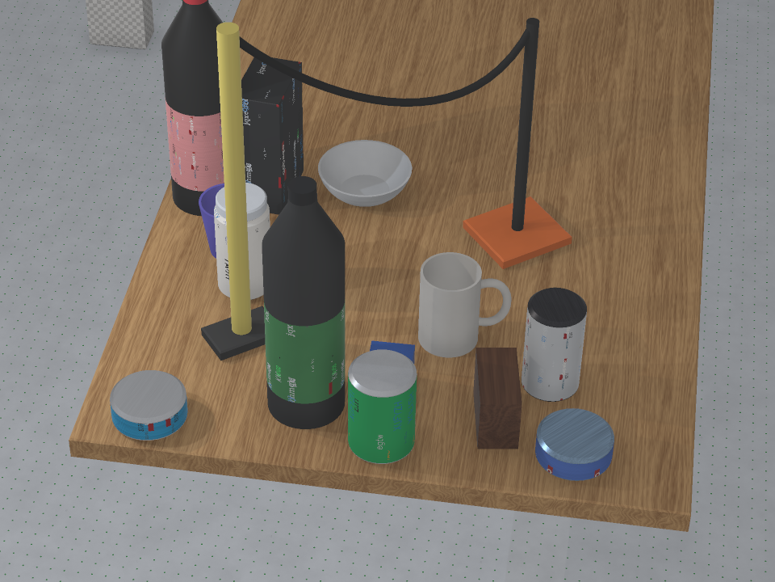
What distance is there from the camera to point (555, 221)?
2.423m

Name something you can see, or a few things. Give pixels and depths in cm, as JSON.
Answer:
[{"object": "box", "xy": [272, 129], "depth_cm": 236.3}, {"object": "mug", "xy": [454, 304], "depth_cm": 219.8}]

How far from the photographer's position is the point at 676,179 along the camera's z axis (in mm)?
2517

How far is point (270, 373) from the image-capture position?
213.6cm

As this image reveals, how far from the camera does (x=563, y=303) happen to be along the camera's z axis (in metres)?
2.142

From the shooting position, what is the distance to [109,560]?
299.0 cm

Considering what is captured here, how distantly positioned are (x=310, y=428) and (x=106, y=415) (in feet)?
0.759

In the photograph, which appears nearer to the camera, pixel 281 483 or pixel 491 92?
pixel 491 92

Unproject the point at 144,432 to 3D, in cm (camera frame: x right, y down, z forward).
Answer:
(-26.9, 15.6, 212.8)

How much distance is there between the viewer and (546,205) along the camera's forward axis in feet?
8.110

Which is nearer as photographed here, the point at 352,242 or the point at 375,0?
the point at 352,242

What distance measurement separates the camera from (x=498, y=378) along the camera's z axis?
2.125 metres

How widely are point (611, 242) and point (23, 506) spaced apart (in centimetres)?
115.5

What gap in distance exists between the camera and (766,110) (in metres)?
3.927

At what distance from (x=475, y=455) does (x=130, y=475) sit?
1126mm

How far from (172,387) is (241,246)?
17.6 centimetres

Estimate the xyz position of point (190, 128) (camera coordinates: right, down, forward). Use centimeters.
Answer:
(-24.1, -19.8, 235.8)

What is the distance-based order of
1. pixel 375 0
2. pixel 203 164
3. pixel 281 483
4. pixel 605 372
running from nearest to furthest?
pixel 605 372 < pixel 203 164 < pixel 375 0 < pixel 281 483
